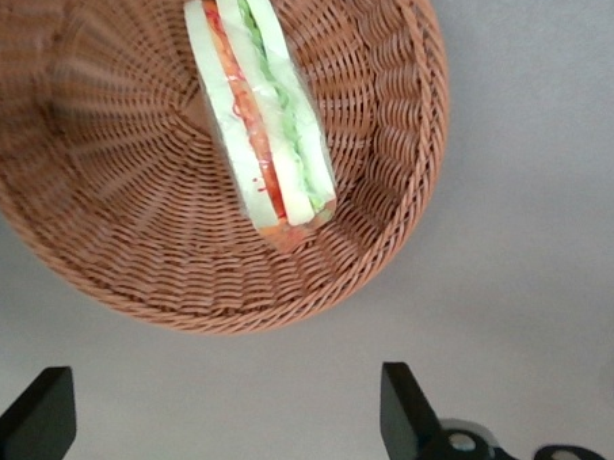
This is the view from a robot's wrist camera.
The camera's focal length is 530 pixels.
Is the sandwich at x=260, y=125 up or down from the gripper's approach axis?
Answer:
up
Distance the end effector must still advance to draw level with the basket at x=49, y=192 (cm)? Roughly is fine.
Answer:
roughly 20 cm
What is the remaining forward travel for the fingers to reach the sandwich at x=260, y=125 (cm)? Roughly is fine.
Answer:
roughly 12 cm
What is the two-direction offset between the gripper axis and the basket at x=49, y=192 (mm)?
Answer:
155 mm to the left, 24 mm up
